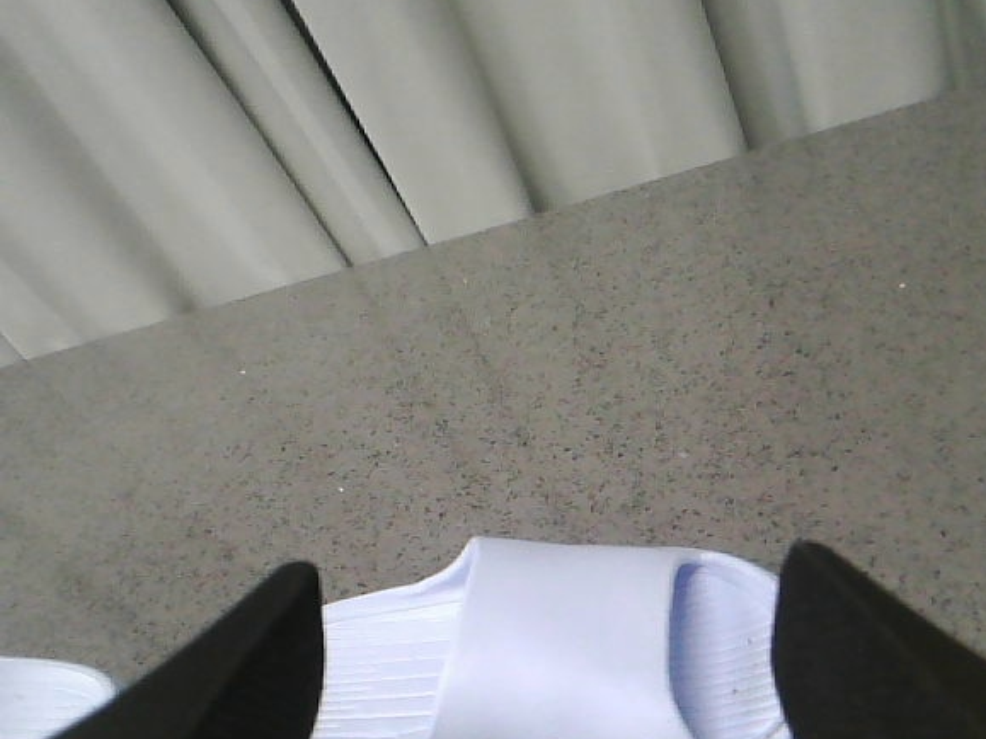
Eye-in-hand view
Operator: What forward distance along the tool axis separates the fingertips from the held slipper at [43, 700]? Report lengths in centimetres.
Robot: 24.4 cm more.
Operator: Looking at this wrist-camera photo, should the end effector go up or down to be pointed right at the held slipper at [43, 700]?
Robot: Down, in its own frame.
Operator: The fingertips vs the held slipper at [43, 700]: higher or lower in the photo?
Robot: In the photo, the fingertips appear higher than the held slipper at [43, 700].
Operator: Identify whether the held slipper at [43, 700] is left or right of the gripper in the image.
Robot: Left, that's it.
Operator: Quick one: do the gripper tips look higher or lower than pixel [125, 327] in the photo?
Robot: The gripper tips are lower in the photo.
